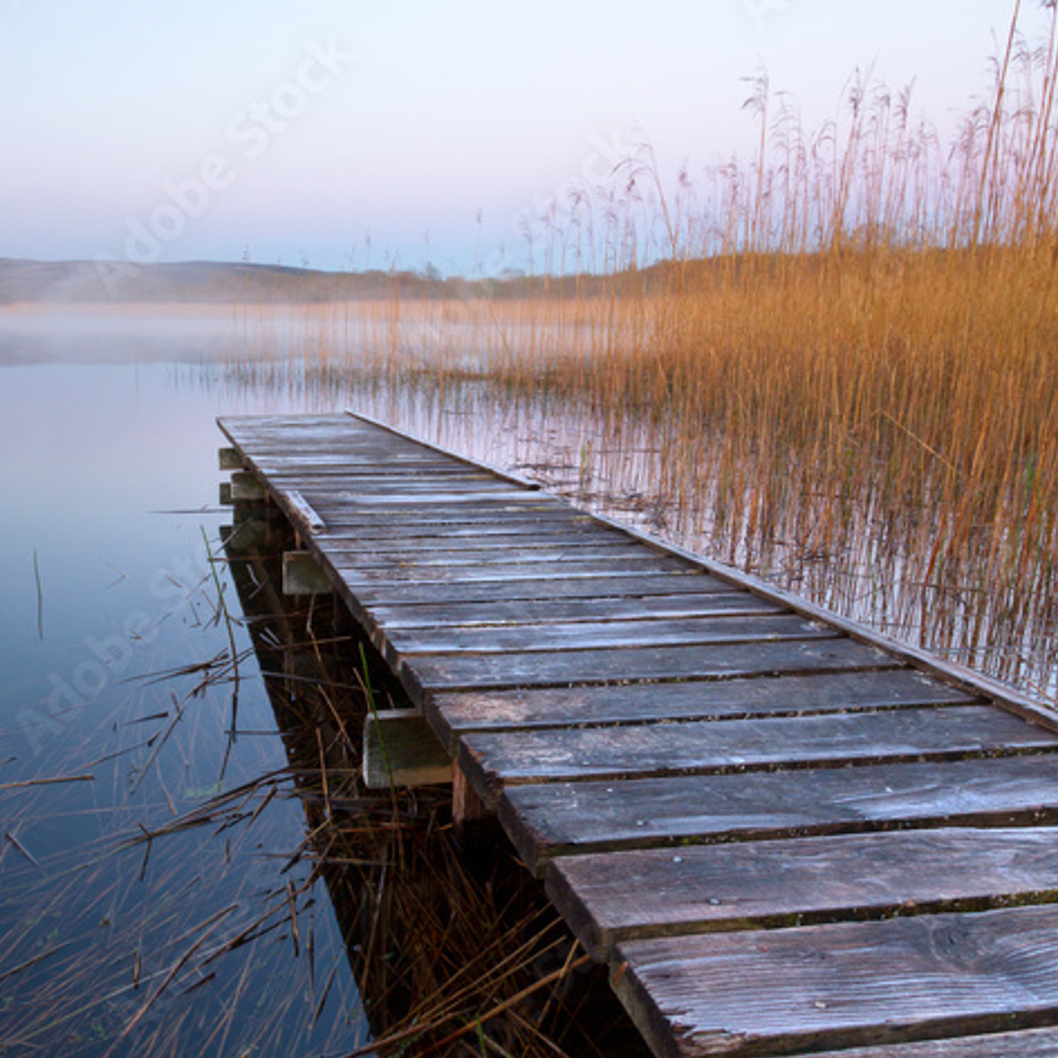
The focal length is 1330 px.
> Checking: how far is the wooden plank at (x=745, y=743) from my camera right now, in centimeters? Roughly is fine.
~217 centimeters
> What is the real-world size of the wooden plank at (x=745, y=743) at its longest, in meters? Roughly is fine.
~0.95 meters
